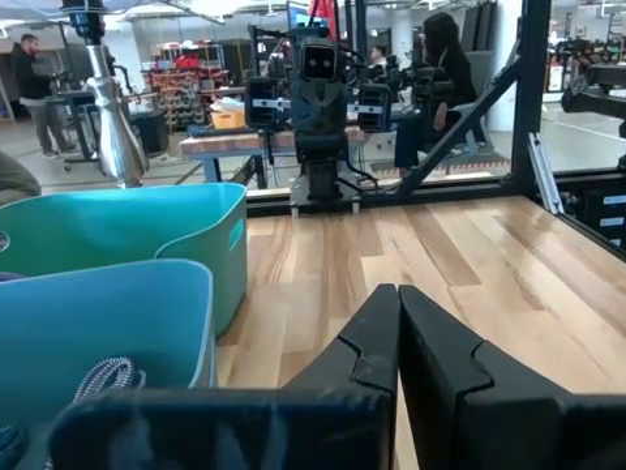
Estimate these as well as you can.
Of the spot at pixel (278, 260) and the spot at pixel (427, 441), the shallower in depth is the spot at pixel (427, 441).
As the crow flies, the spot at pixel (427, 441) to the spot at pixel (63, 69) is 611 cm.
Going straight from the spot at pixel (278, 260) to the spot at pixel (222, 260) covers 19 cm.
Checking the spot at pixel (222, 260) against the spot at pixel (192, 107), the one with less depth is the spot at pixel (222, 260).
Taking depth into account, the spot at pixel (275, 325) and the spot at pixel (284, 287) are 8 cm apart.
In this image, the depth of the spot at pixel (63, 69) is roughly 513 cm.
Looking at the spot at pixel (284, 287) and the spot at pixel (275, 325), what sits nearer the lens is the spot at pixel (275, 325).
